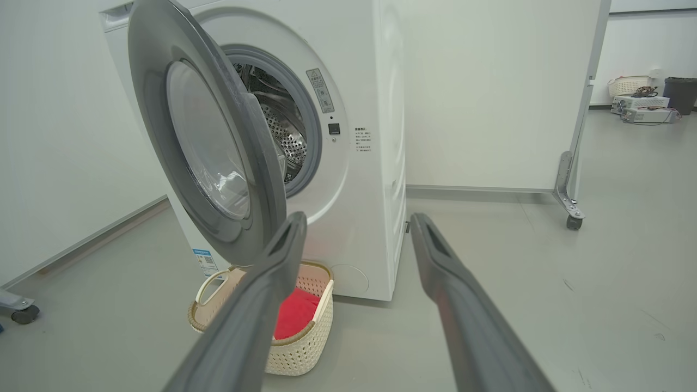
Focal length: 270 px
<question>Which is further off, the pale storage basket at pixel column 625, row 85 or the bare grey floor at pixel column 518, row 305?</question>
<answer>The pale storage basket.</answer>
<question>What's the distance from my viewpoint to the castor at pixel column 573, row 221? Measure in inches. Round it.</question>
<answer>33 in.</answer>
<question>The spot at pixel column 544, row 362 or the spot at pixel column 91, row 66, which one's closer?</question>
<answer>The spot at pixel column 544, row 362.</answer>
